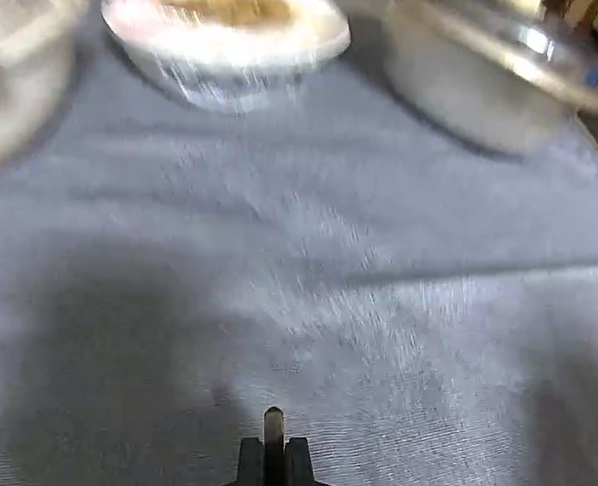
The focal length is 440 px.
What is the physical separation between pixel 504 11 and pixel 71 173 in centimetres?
32.1

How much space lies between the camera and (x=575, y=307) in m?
0.264

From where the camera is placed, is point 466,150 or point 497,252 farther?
point 466,150

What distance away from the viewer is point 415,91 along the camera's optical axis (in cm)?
34.9

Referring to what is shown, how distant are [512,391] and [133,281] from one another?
203mm

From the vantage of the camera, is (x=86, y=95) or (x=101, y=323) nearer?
(x=101, y=323)

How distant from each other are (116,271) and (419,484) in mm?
170

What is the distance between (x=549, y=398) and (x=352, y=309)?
130mm

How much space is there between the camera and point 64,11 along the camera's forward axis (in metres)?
0.184

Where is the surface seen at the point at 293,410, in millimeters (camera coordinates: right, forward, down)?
(-2, 174, 69)

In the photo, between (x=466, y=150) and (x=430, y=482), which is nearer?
(x=430, y=482)

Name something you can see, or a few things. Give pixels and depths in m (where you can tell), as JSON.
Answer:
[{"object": "lidded metal pot", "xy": [490, 62], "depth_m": 0.289}, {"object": "thin dark chopstick", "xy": [273, 425]}, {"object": "grey tablecloth", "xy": [196, 291], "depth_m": 0.197}]

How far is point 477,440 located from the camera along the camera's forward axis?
18.7 cm

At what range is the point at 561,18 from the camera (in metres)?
0.312

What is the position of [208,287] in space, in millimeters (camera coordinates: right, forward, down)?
(-42, 201, 20)

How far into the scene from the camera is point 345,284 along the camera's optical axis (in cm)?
22.0

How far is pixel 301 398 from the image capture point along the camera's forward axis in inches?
7.04

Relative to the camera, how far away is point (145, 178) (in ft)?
0.763
